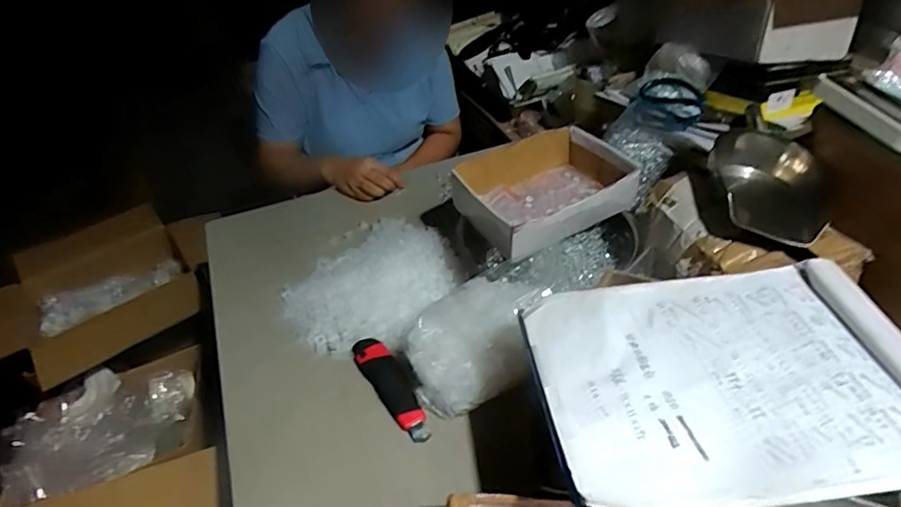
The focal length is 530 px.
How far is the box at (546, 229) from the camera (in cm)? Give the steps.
Edges: (469, 221), (620, 152)
Physical span parallel to the image plane ≈ 24.2 cm
Span in pixels = sqrt((620 - 469)^2 + (221 - 152)^2) = 166 px
Depth = focal length * physical span / span in pixels = 530 * 24.2 / 166 = 77.3 cm
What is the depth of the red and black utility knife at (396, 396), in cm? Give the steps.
Edges: (359, 340), (429, 438)
Physical span parallel to the image plane ≈ 14.3 cm
Span in pixels = sqrt((429 - 359)^2 + (438 - 340)^2) = 120 px
Depth = focal length * physical span / span in pixels = 530 * 14.3 / 120 = 63.2 cm
